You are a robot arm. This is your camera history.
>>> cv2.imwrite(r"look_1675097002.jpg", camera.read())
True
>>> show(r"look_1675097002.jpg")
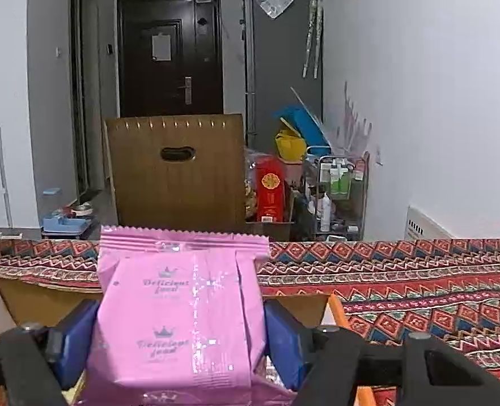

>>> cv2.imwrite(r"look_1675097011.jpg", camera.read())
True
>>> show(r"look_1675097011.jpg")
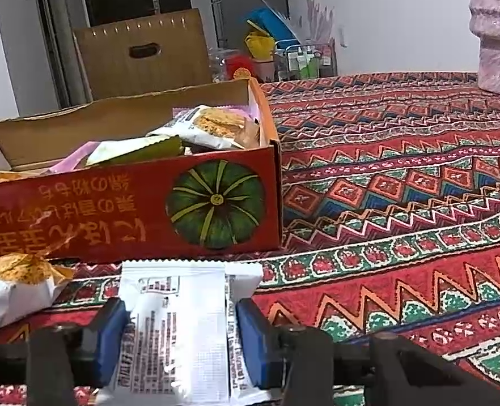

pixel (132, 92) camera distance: 119 cm
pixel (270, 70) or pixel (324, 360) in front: pixel (324, 360)
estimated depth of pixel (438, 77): 72 cm
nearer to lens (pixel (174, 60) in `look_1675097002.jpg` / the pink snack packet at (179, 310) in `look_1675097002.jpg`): the pink snack packet at (179, 310) in `look_1675097002.jpg`
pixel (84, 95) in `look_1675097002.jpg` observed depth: 363 cm
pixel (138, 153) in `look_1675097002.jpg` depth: 113 cm
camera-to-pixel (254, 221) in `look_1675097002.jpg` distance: 180 cm
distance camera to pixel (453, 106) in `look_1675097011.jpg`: 54 cm
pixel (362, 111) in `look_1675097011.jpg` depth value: 55 cm
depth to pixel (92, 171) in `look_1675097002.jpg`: 384 cm
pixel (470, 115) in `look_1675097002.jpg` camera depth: 109 cm
